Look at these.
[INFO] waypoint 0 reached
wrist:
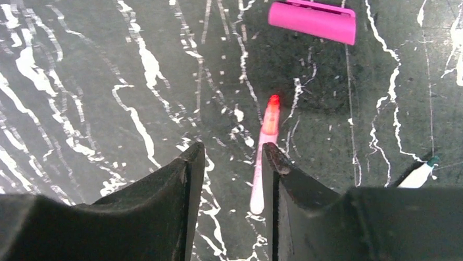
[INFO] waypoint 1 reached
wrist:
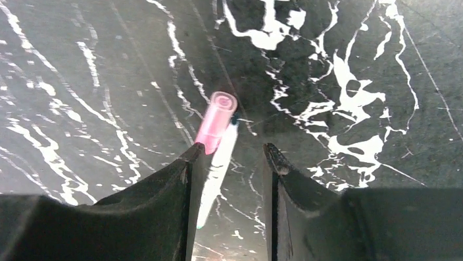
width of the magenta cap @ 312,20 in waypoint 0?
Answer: Side to side, the width of the magenta cap @ 312,20 in waypoint 0 is about 0.015 meters.
